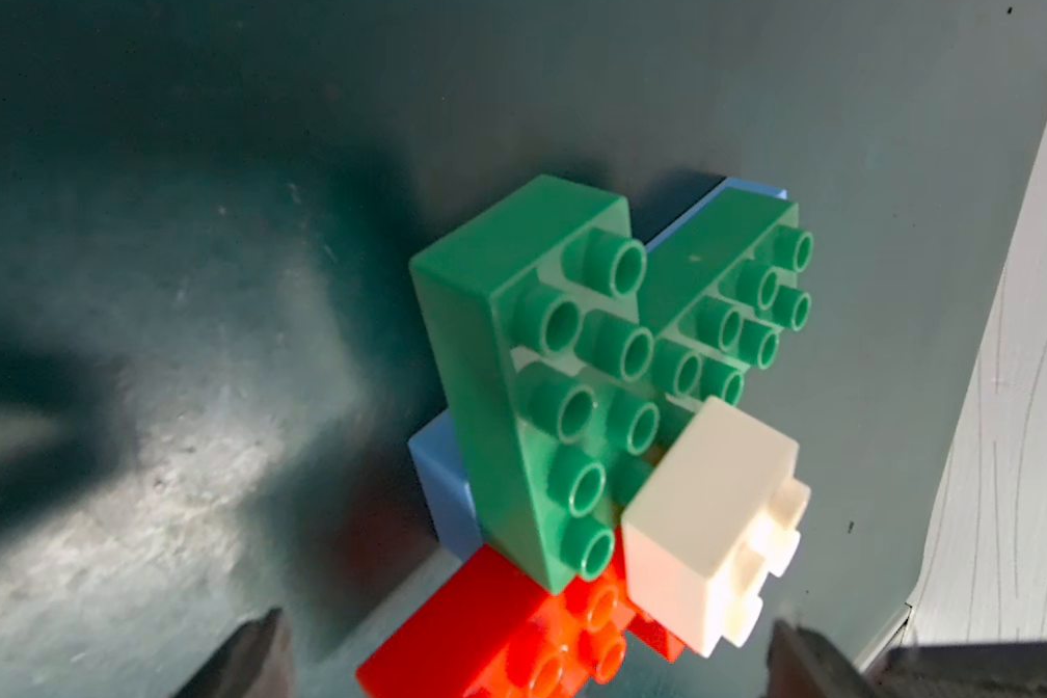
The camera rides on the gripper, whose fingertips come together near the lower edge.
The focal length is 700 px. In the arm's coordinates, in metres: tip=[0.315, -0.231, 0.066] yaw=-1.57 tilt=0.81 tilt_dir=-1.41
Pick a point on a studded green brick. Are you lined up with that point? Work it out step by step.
Studded green brick: pixel (532, 278)
Spot straight below the gripper: (326, 493)
Offset right in the image ~ 0.017 m
Offset up in the image ~ 0.045 m
Image right, in the arm's axes = (cos(yaw), sin(yaw)) = (cos(-1.57), sin(-1.57)) = (0.001, -1.000)
Image up, in the arm's axes = (-sin(yaw), cos(yaw)) = (1.000, 0.001)
Move = offset right * image right + offset up * image up = 0.017 * (0.001, -1.000) + 0.045 * (1.000, 0.001) = (0.045, -0.017) m
Target = tip + move = (0.315, -0.231) + (0.045, -0.017) = (0.360, -0.248) m
Distance to move = sqrt(0.045**2 + (-0.017)**2) = 0.048 m
Lined up (within 0.02 m)? 0.048 >= 0.02, so no
